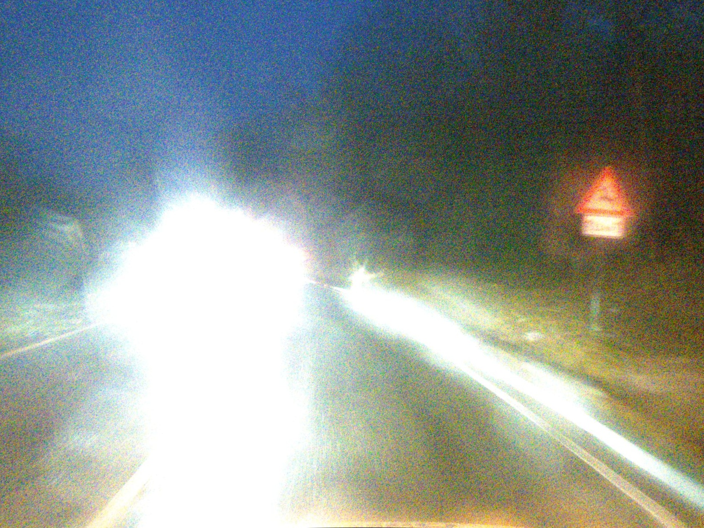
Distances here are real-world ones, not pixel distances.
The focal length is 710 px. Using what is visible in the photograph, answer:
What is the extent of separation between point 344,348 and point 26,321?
9.30 m

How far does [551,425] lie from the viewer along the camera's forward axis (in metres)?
6.91

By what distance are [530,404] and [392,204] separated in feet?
114

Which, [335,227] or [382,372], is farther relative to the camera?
[335,227]

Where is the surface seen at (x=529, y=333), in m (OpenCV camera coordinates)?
(3.51, 1.32, 14.00)

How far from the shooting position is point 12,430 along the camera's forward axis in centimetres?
673

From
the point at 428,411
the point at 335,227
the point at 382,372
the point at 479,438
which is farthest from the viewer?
the point at 335,227

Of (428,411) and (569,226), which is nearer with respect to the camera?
(428,411)

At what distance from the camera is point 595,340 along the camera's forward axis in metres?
12.7

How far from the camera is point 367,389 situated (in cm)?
891

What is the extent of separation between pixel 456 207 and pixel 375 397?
24.1 meters

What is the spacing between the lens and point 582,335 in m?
13.2

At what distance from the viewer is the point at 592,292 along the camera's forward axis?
1853 centimetres

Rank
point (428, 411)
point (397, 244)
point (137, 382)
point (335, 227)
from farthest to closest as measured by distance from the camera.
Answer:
point (335, 227) → point (397, 244) → point (137, 382) → point (428, 411)

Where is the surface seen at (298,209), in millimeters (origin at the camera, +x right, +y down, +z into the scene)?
(-5607, -5454, 74188)

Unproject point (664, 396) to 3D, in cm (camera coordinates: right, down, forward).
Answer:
(371, 150, 840)

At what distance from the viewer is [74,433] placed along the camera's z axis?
21.4ft

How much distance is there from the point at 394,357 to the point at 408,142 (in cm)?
1614

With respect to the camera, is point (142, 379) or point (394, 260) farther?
point (394, 260)

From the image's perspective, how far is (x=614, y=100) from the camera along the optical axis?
622 inches

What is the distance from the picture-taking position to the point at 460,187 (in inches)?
1265

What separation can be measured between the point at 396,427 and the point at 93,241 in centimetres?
7867

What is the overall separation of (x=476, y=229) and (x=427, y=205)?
667cm
